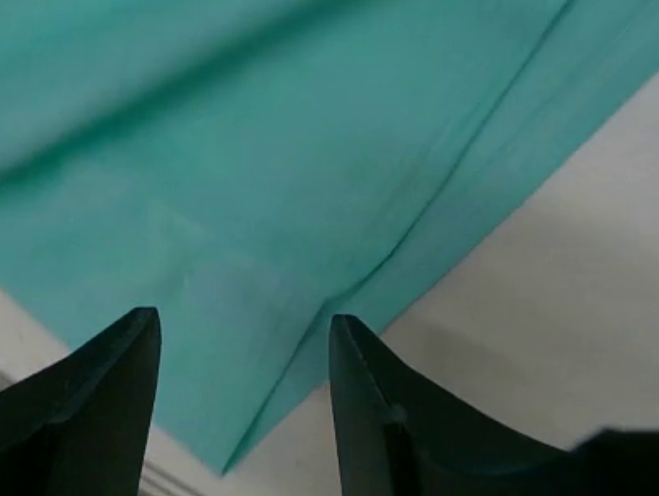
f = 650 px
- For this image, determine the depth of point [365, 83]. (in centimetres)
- Maybe 19.8 centimetres.
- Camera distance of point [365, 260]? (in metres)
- Around 0.214 metres.
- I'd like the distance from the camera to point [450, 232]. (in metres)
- It's roughly 0.204 metres from the lens.
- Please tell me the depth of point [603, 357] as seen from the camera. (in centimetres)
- 20.2 centimetres or so.
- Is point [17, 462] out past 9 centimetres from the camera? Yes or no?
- no
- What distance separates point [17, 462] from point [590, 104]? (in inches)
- About 6.6 inches apart.
